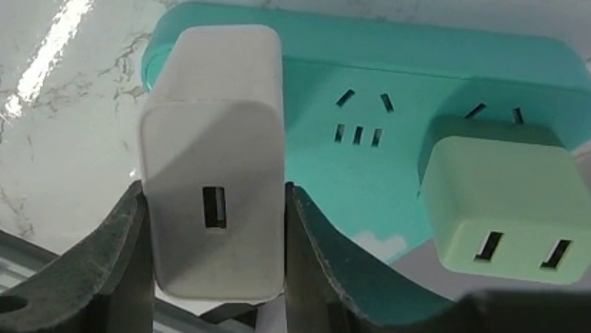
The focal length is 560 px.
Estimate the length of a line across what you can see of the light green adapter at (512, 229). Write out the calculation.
Physical span ≈ 4.0 cm
Endpoints: (508, 277), (521, 144)
Span in the image = √((521 - 508)² + (277 - 144)²) = 134 px
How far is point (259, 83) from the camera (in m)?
0.122
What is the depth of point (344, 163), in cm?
19.7
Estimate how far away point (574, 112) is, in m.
0.173
